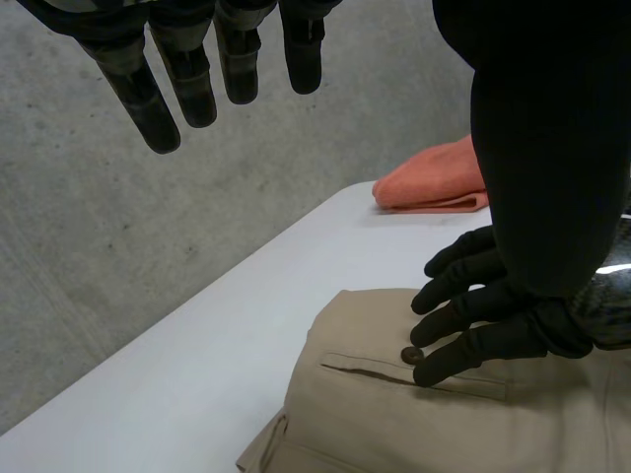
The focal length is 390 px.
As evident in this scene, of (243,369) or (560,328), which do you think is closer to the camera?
(560,328)

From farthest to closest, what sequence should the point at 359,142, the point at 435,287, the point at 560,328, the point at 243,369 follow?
the point at 359,142 → the point at 243,369 → the point at 435,287 → the point at 560,328

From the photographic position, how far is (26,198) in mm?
547

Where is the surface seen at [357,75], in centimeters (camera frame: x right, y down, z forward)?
(10.8, -43.5, 101.9)

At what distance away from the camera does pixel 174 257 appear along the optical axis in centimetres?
69.0

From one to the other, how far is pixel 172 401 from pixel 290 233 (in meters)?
0.446

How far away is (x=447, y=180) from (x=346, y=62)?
0.573 metres

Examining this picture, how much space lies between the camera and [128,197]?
64.0 cm

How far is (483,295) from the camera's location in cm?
21.8

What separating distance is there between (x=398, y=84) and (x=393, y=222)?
2.219ft

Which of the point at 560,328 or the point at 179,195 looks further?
the point at 179,195

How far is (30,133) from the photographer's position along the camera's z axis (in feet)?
1.807

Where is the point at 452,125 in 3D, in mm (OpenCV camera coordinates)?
(474, -400, 1349)

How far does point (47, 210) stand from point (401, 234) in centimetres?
52.4

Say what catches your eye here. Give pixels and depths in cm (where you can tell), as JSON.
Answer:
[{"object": "orange cloth", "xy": [434, 182], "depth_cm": 58.3}, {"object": "tan garment", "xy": [385, 425]}, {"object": "button", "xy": [411, 356], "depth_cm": 26.0}]

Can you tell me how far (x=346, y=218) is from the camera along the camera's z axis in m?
0.747

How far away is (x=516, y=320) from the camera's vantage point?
0.194 metres

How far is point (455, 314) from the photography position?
0.751ft
